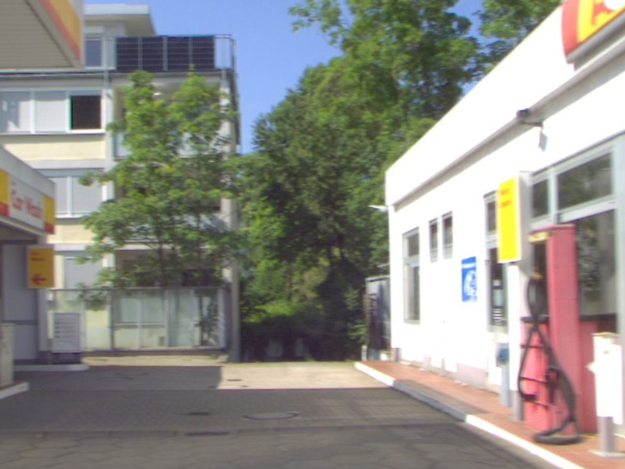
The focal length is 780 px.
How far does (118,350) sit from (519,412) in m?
16.8

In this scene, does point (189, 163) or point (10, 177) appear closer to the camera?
point (10, 177)

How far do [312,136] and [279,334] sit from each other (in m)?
9.18

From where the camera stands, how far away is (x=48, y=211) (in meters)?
17.6

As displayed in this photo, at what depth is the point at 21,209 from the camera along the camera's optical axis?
15.4 metres

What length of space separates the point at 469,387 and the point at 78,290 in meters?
14.4

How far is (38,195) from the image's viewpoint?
16.7m

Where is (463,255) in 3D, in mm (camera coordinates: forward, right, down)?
(13105, 2474, 343)

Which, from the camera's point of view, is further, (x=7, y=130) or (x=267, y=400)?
(x=7, y=130)

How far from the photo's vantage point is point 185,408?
1167 centimetres

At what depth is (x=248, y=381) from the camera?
16.2 m

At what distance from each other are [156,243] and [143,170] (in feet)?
13.6

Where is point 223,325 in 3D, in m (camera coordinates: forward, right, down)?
(23.66, -2.74, 2.68)

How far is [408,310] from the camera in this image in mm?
18341

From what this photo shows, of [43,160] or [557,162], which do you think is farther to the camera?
[43,160]

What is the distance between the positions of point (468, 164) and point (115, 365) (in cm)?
1136

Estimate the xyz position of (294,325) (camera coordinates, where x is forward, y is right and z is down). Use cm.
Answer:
(3891, -95, 437)

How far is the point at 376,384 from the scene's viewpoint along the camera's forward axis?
14884 millimetres

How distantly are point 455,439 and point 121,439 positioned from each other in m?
3.73

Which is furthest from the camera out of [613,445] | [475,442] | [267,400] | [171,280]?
[171,280]

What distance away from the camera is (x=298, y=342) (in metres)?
37.3

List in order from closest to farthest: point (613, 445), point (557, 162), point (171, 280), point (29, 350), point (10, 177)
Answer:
point (613, 445)
point (557, 162)
point (10, 177)
point (29, 350)
point (171, 280)

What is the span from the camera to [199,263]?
24012mm
